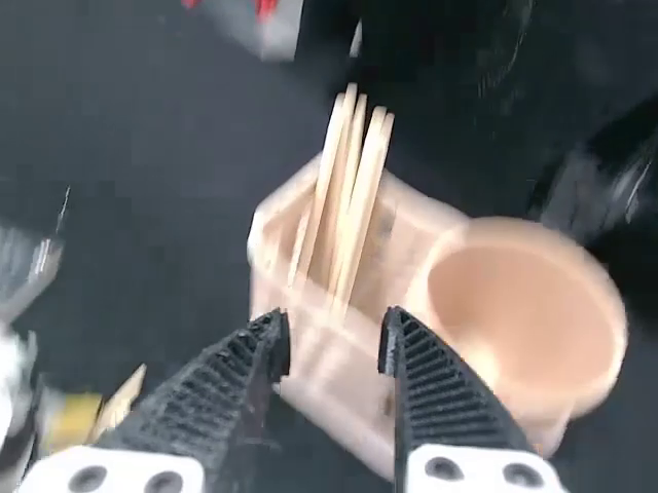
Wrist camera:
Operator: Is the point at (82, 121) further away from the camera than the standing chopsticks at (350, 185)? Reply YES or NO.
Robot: YES
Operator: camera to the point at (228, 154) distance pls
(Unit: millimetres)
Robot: About 401 millimetres
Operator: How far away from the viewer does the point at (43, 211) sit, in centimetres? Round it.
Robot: About 35 centimetres
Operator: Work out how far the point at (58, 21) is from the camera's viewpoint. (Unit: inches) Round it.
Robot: About 17 inches
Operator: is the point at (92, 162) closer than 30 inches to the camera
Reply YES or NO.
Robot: YES
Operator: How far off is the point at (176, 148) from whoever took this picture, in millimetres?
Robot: About 395 millimetres
